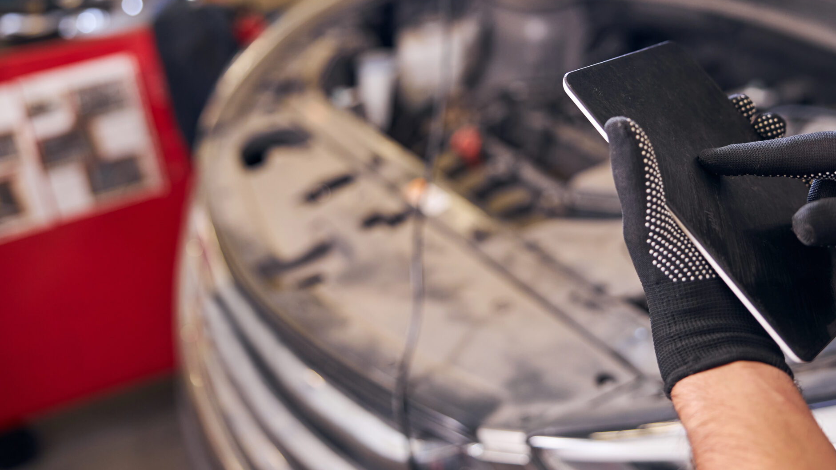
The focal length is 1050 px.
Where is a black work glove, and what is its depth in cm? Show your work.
Pixel: (678, 273)
Opposite edges: (606, 123), (722, 364)
Apparent span = √((722 - 606)² + (364 - 123)²) = 267 px
True span ≈ 15.6 cm
Distance = focal length · true span / apparent span = 1050 · 15.6 / 267 = 61.3 cm
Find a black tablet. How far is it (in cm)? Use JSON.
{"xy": [729, 202], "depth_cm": 63.9}
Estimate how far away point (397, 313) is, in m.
0.956
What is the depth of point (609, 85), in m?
0.643
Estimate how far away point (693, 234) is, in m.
0.602
